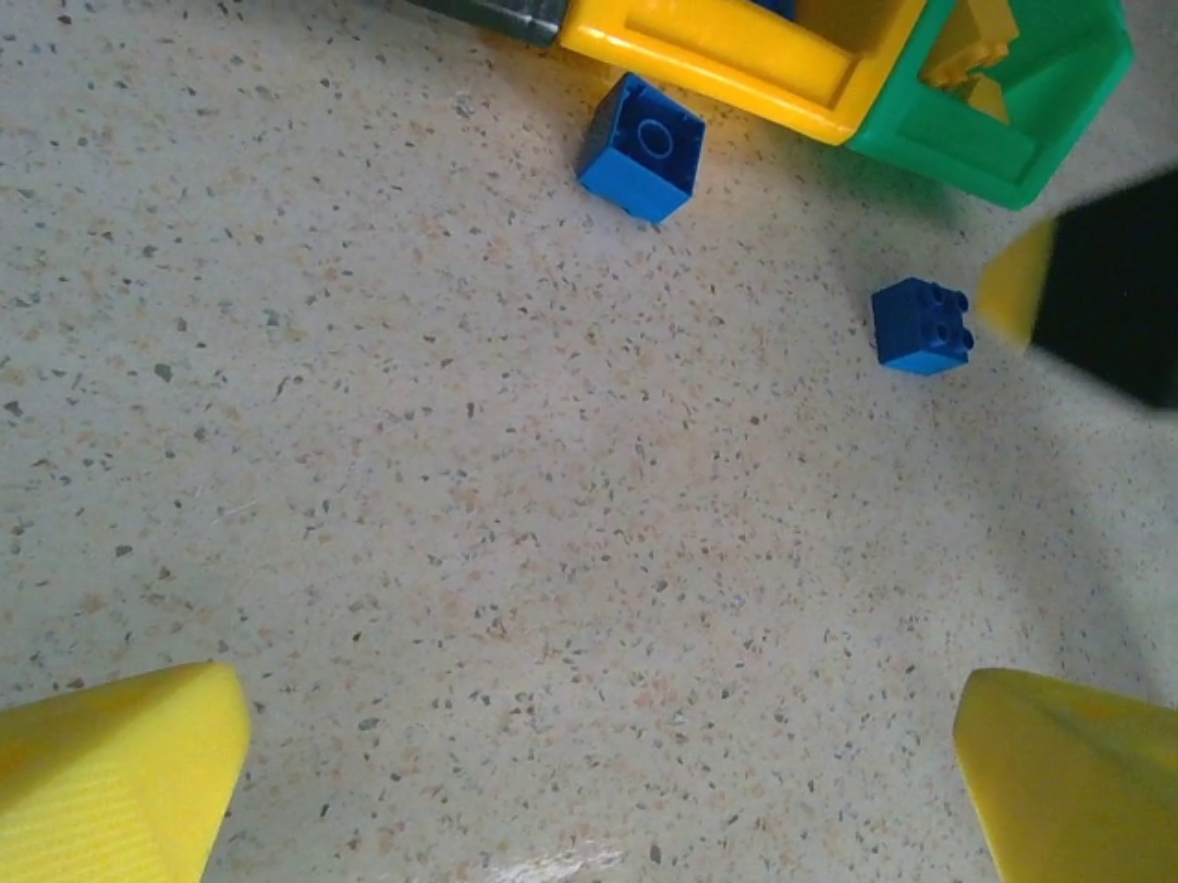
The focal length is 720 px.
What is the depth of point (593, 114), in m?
0.240
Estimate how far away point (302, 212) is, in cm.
18.3
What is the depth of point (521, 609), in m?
0.191
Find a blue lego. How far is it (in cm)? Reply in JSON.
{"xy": [645, 142], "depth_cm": 22.7}
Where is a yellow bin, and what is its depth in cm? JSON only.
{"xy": [812, 74], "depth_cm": 24.0}
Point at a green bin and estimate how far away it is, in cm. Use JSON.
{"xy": [1070, 56], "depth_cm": 30.0}
